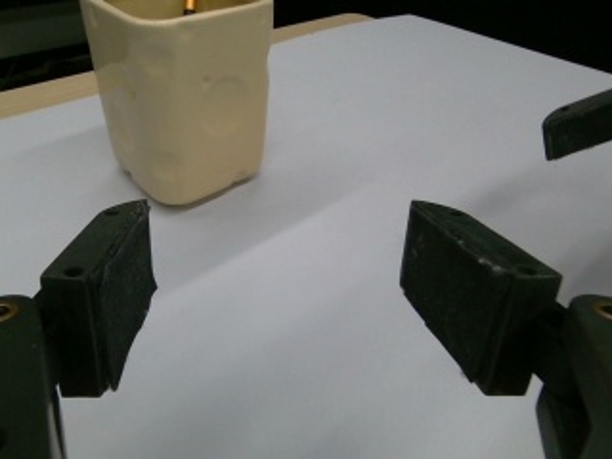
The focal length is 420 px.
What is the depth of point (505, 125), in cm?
34.9
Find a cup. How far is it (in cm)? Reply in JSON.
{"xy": [178, 62], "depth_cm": 19.0}
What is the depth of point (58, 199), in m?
0.259
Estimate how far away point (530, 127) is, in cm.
34.8
